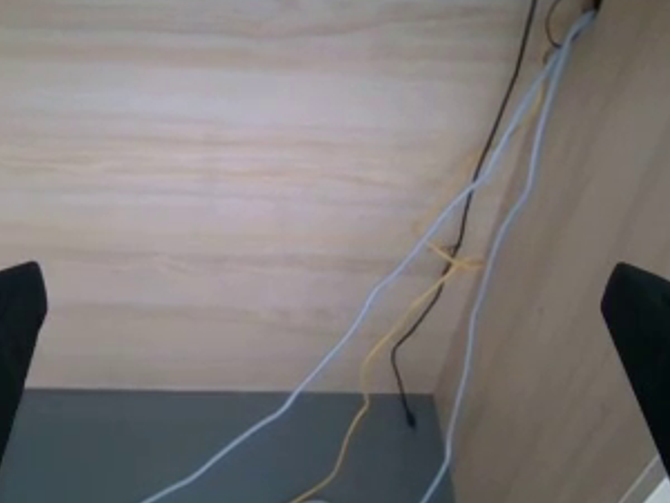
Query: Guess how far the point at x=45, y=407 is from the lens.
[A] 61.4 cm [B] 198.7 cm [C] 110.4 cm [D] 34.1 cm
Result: [C] 110.4 cm
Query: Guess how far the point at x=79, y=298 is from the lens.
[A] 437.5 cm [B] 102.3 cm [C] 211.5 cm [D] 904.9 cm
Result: [B] 102.3 cm
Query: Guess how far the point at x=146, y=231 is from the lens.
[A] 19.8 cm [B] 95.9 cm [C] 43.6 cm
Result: [B] 95.9 cm
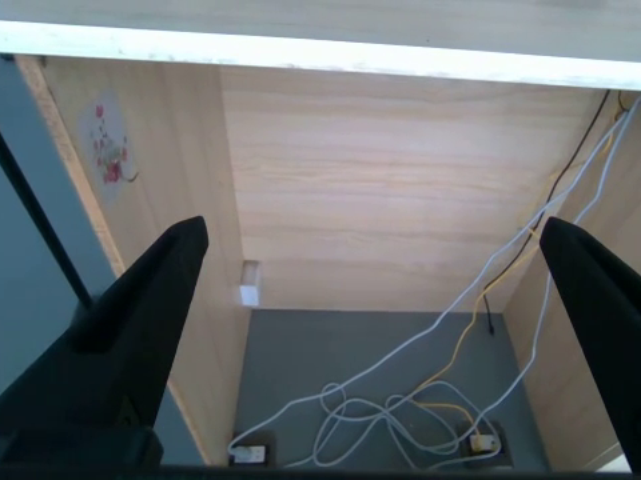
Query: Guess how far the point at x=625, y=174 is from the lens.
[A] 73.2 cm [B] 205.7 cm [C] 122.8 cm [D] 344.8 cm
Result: [A] 73.2 cm
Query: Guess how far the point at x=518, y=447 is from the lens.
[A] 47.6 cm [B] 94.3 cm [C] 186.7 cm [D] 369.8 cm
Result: [B] 94.3 cm
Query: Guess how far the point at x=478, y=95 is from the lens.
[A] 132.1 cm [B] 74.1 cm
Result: [B] 74.1 cm
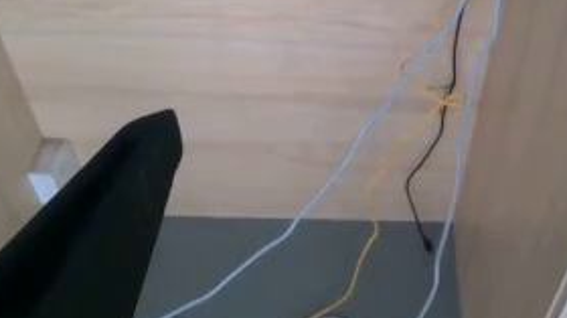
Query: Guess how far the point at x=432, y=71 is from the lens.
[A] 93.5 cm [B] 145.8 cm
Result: [A] 93.5 cm
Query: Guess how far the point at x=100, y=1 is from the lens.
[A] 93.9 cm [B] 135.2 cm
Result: [A] 93.9 cm
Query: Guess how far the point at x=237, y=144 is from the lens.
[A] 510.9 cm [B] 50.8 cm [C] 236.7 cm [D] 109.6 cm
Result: [D] 109.6 cm
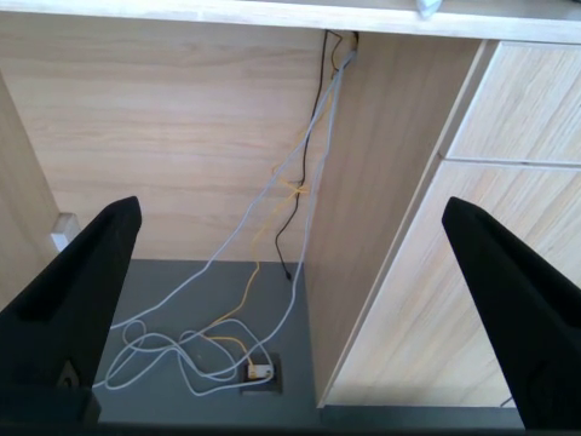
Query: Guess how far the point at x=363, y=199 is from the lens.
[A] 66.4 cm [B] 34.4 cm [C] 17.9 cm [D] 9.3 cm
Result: [A] 66.4 cm
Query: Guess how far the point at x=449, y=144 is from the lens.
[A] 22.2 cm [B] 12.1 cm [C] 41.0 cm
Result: [C] 41.0 cm
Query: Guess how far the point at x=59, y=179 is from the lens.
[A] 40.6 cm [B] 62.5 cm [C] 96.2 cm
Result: [C] 96.2 cm
